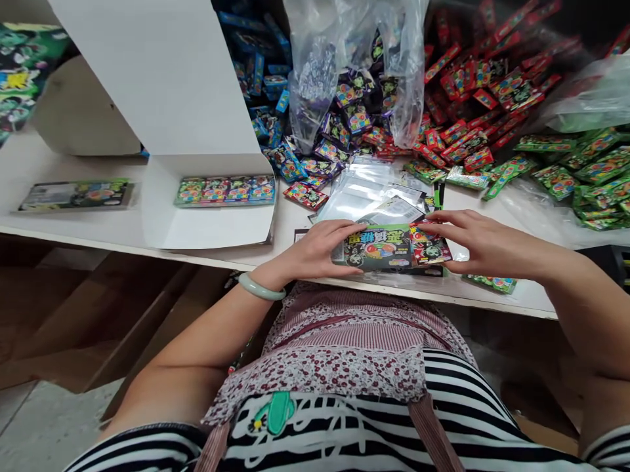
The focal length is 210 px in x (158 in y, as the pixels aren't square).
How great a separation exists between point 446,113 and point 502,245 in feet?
1.289

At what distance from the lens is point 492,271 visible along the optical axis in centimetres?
18.2

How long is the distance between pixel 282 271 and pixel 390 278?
183mm

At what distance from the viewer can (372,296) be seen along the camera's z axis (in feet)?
1.356

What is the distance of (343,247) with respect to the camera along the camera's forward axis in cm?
31.8

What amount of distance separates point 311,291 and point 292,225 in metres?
0.197

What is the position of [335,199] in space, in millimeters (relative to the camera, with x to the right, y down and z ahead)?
(41, -95, 419)

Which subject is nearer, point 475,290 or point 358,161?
point 475,290

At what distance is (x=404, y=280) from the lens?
0.336 m

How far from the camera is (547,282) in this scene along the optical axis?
154mm

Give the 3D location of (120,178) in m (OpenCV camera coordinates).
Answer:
(-0.380, -0.154, 0.526)

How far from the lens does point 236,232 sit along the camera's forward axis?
16.04 inches

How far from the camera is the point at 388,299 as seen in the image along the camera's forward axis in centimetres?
39.6

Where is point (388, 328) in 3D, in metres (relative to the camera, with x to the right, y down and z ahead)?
(0.108, 0.182, 0.297)

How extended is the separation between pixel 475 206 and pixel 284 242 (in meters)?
0.392

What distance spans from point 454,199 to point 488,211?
0.245 feet

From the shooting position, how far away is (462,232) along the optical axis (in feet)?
0.668

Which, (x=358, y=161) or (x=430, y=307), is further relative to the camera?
(x=358, y=161)

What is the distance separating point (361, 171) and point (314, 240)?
0.255 metres

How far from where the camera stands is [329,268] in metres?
0.288
